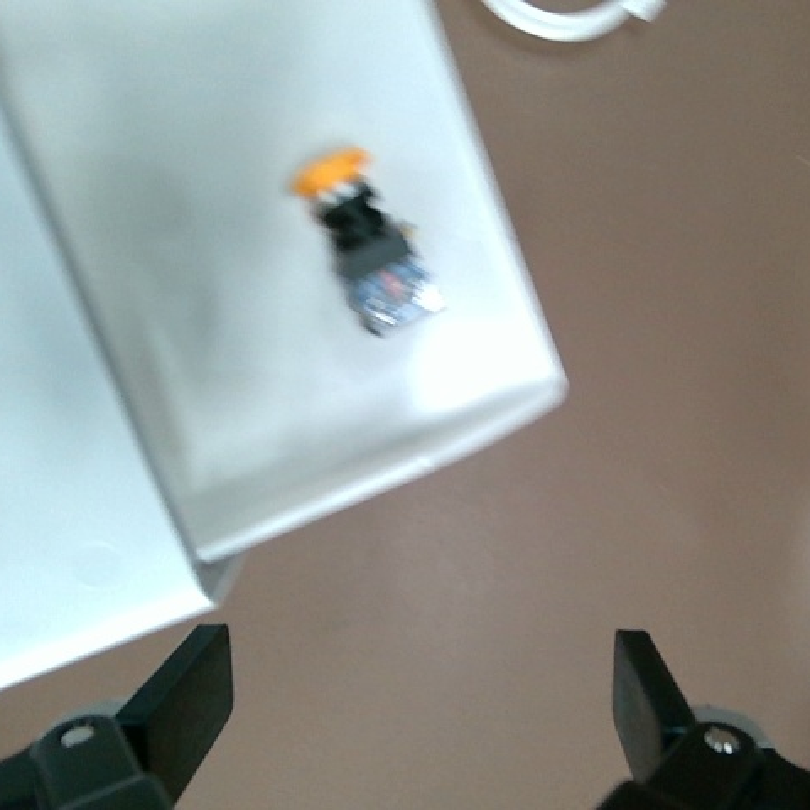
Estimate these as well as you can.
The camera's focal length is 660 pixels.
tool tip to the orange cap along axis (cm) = 15.4
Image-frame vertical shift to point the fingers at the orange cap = up
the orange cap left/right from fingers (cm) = 4.7 to the left
